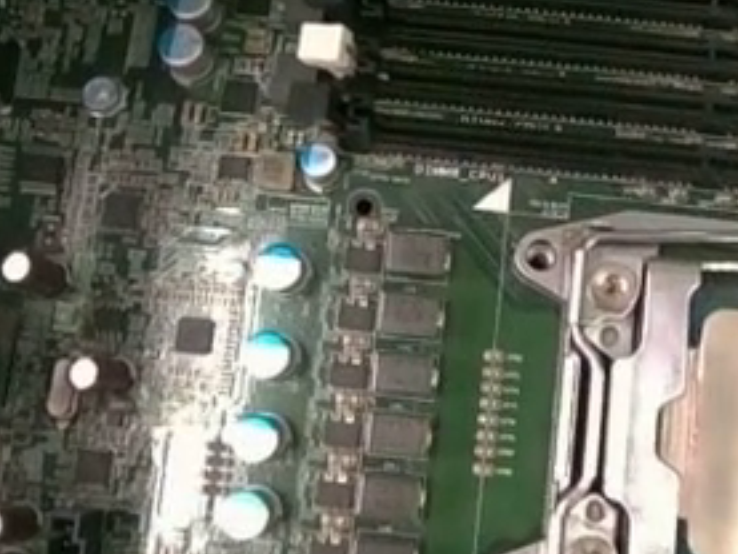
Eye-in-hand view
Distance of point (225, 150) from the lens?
19.4 cm.
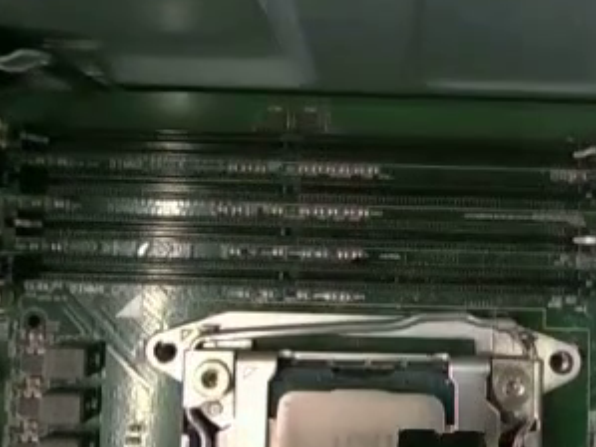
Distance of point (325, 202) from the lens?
19.1 cm.
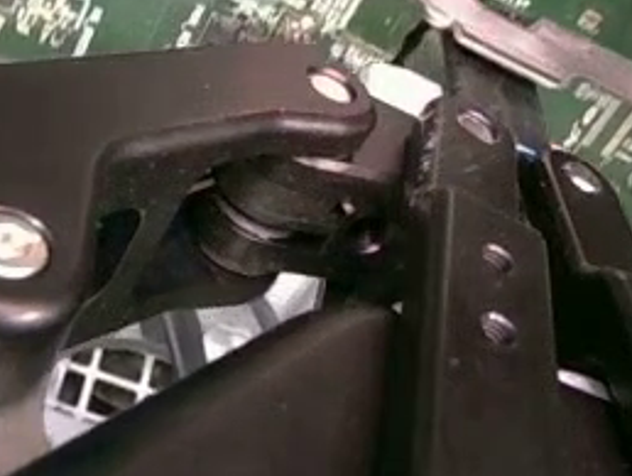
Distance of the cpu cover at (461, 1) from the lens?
15.4 cm.
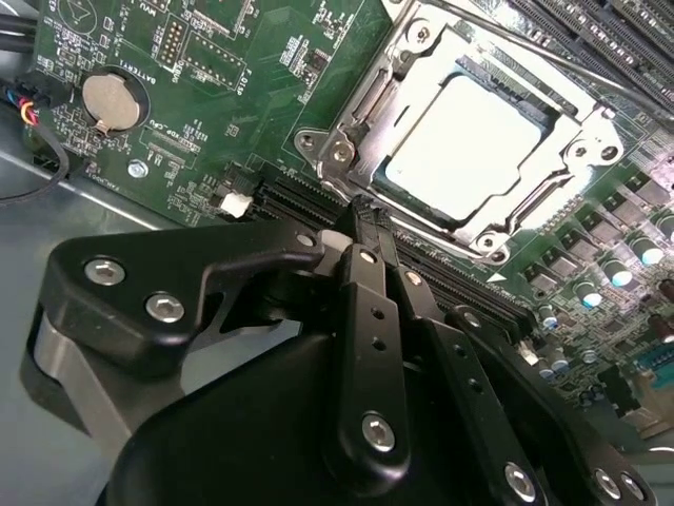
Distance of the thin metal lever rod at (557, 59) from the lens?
13.1 cm.
